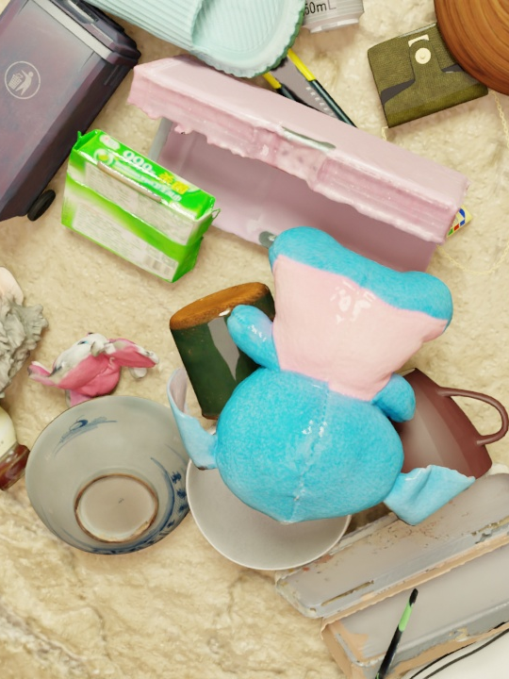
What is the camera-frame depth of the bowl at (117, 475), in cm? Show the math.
Edges: (24, 475), (185, 475)
Real size across the view ≈ 13.1 cm
Size in pixels = 185 − 24 = 161 px
Focal length ≈ 860 px
Depth = focal length × real size ÷ size in pixels = 860 × 13.1 ÷ 161 = 70.0 cm
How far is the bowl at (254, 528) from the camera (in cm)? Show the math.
Edges: (185, 474), (347, 531)
Real size across the view ≈ 13.8 cm
Size in pixels = √((347 − 185)² + (531 − 474)²) = 172 px
Depth = focal length × real size ÷ size in pixels = 860 × 13.8 ÷ 172 = 69.0 cm
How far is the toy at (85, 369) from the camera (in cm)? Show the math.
Edges: (29, 369), (157, 359)
Real size across the view ≈ 10.5 cm
Size in pixels = √((157 − 29)² + (369 − 359)²) = 128 px
Depth = focal length × real size ÷ size in pixels = 860 × 10.5 ÷ 128 = 70.5 cm
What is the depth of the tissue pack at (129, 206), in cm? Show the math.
Edges: (66, 169), (200, 245)
Real size across the view ≈ 11.4 cm
Size in pixels = √((200 − 66)² + (245 − 169)²) = 154 px
Depth = focal length × real size ÷ size in pixels = 860 × 11.4 ÷ 154 = 63.7 cm
